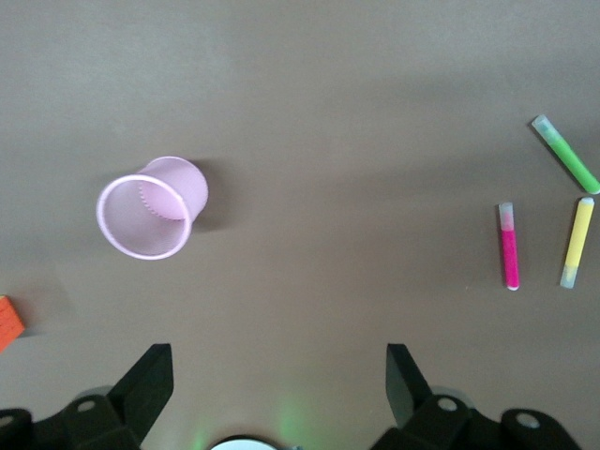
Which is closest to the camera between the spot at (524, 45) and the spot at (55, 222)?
the spot at (524, 45)

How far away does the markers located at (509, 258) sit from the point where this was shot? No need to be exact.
49 centimeters

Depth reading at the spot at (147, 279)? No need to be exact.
50 centimeters

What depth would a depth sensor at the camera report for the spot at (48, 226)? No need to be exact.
46 centimeters

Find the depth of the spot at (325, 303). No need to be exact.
52 centimeters

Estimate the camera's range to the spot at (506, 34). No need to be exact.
39 centimeters

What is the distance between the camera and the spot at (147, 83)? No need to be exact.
40 centimeters

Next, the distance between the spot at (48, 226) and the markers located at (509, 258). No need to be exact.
61 centimeters

